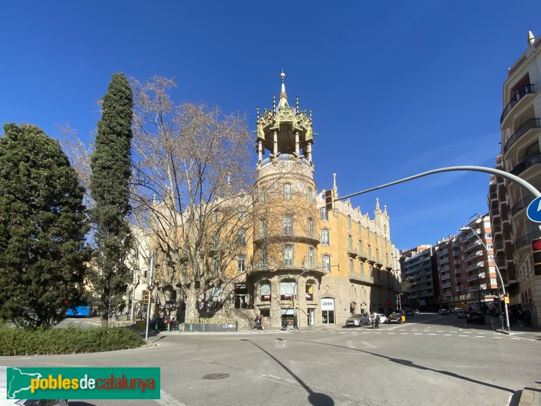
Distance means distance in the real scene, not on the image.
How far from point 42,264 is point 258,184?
1015 inches

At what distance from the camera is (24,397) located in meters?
3.24

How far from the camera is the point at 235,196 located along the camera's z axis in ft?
98.9

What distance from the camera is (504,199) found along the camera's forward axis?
2302 inches

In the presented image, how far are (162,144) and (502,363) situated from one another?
77.9 feet

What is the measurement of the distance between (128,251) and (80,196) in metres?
4.07

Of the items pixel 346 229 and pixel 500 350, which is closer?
pixel 500 350

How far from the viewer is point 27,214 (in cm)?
1559

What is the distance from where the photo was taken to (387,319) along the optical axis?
148 feet

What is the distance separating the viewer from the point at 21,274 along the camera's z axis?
15148 millimetres

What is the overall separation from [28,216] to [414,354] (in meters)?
17.2

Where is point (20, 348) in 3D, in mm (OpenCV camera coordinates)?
(-9786, 5681, 13883)

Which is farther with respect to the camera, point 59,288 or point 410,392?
point 59,288

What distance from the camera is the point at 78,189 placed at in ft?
57.3

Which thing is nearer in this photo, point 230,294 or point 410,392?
point 410,392

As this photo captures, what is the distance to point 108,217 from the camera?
733 inches

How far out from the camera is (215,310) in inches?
1772

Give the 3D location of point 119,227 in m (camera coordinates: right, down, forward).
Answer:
(-8.19, 1.30, 19.22)

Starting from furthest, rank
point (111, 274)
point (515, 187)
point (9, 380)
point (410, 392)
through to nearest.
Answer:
point (515, 187) → point (111, 274) → point (410, 392) → point (9, 380)

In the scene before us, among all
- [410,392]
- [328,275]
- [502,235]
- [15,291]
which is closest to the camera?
[410,392]

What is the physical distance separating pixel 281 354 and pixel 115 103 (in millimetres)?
16283

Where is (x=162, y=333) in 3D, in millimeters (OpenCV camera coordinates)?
(-8991, 10851, 29547)

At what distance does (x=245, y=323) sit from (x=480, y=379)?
33832 millimetres
